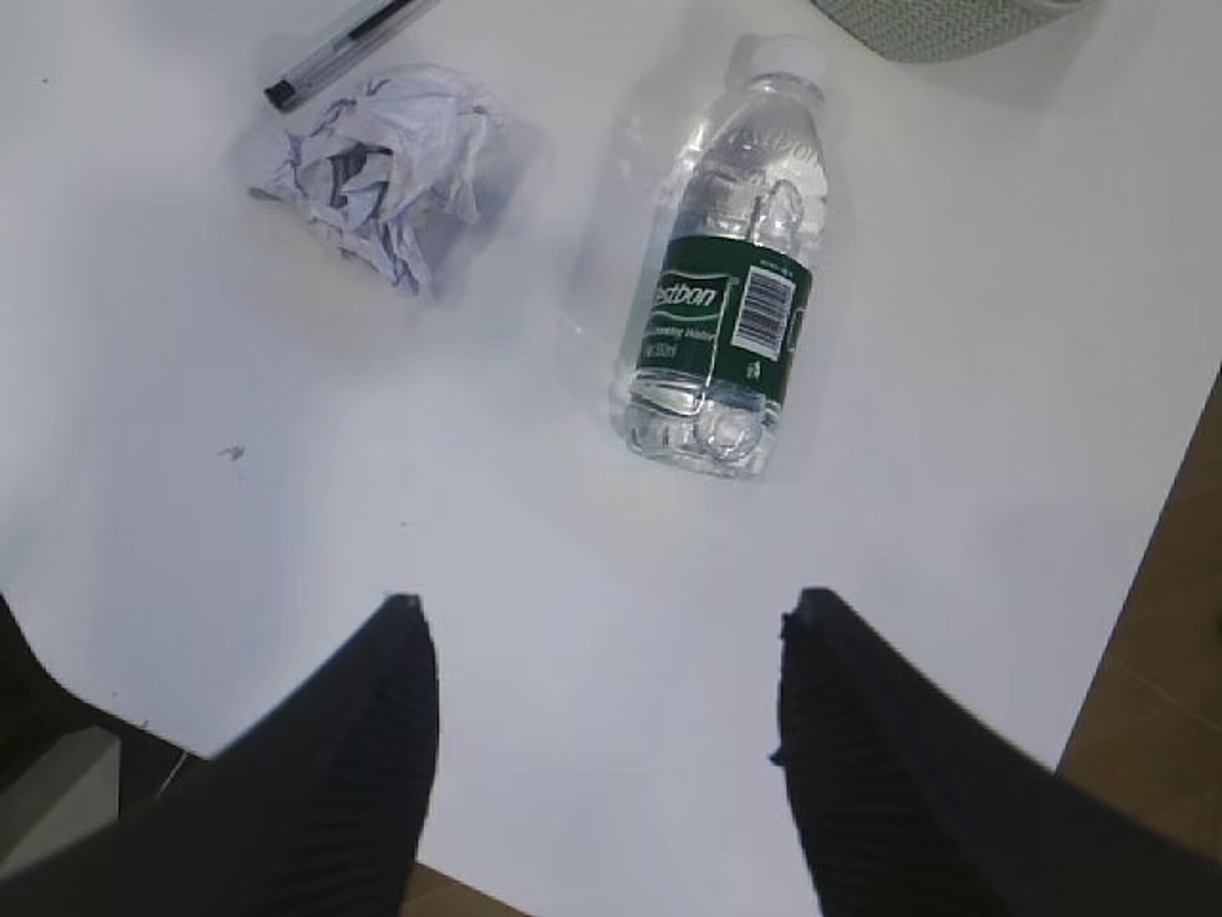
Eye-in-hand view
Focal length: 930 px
If fog creeps into the image from the top edge, which of the white cap at (795,56) or the bottle at (707,390) is swallowed first?
the white cap

Which thirds line would the white cap at (795,56) have to cross the centre of the frame to reach: left or right?
left

